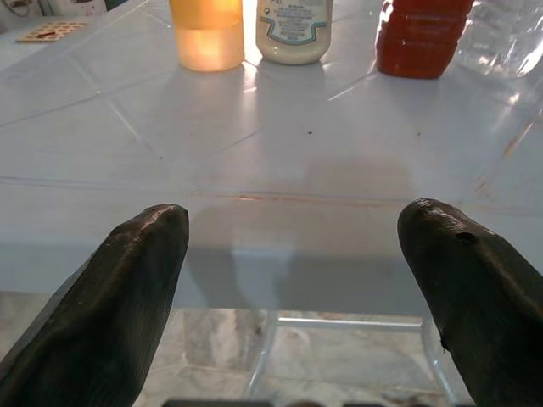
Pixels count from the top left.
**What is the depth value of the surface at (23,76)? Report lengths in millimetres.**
Maybe 262 millimetres.

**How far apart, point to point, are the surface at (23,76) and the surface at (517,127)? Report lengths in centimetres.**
Just about 34.8 centimetres.

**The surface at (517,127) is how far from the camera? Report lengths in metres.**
Depth: 0.210 metres.

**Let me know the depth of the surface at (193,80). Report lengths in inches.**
About 10.1 inches from the camera.

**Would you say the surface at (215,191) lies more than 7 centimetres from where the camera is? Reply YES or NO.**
YES

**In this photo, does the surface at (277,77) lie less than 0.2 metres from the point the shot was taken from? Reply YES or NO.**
NO

